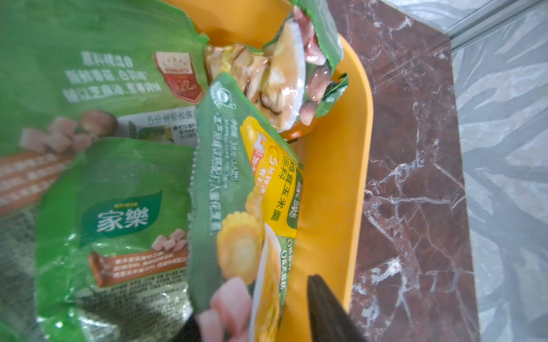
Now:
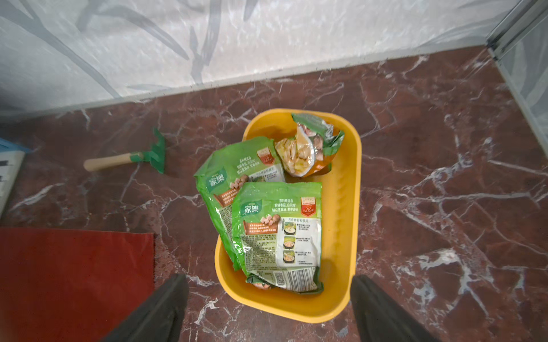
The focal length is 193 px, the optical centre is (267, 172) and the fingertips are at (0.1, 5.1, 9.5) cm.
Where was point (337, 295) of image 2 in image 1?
out of view
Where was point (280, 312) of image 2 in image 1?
out of view
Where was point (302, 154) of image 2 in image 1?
[275, 99]
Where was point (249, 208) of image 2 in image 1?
[118, 218]
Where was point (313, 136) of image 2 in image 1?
[318, 64]
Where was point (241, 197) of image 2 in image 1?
[84, 184]
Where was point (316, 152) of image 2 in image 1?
[307, 105]
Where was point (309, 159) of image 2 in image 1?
[286, 115]
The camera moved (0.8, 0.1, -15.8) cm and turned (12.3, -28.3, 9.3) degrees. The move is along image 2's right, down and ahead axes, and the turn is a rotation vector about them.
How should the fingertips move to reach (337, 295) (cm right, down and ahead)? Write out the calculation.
In image 1: out of view, so can't triangulate
Estimated depth ≈ 21.8 cm
Right of the camera ≈ 8.0 cm
Down from the camera ≈ 13.1 cm
Offset = (right, down, depth) - fingertips = (8.0, 13.1, 21.8) - (0.1, 5.1, 9.5) = (7.9, 8.0, 12.3) cm
Would closing now pinch that exact spot? no
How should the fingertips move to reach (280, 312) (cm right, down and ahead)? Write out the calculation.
In image 1: out of view, so can't triangulate
Estimated depth ≈ 21.2 cm
Right of the camera ≈ 1.4 cm
Down from the camera ≈ 14.4 cm
Offset = (right, down, depth) - fingertips = (1.4, 14.4, 21.2) - (0.1, 5.1, 9.5) = (1.3, 9.3, 11.7) cm
Would closing now pinch that exact spot? no
